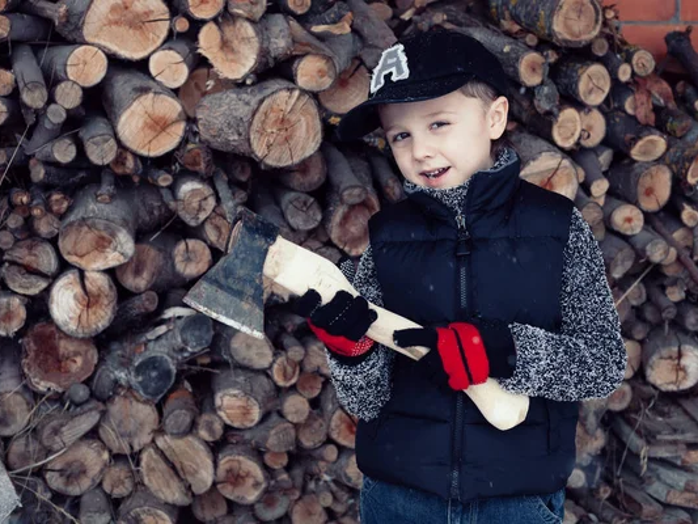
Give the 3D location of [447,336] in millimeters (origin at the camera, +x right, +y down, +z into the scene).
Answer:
(195, 147, 1746)

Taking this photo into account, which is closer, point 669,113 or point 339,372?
point 339,372

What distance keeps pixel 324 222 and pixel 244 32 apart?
2.18ft

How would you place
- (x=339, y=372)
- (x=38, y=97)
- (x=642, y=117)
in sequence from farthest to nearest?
(x=642, y=117), (x=38, y=97), (x=339, y=372)

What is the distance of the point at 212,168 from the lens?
9.10 ft

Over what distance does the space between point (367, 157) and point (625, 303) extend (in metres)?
1.09

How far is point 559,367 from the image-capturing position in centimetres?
179

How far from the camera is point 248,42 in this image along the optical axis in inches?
106

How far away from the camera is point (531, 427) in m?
1.88

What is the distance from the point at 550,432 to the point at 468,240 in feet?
1.47

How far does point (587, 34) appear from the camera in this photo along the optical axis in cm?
291

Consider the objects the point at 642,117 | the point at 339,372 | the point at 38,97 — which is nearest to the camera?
the point at 339,372

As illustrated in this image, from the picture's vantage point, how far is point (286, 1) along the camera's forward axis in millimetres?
2828

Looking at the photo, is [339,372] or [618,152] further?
[618,152]

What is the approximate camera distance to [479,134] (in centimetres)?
191

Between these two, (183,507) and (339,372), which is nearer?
(339,372)

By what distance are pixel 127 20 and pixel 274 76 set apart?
0.49 m

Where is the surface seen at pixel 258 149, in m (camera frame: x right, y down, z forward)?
(-0.27, -0.34, 2.67)

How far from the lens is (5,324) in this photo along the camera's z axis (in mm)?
2757

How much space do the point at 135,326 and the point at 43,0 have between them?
108 cm

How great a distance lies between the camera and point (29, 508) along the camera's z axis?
9.60 ft

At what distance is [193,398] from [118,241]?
65 cm

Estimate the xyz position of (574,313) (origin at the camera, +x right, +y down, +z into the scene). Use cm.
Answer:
(48, 11, 188)
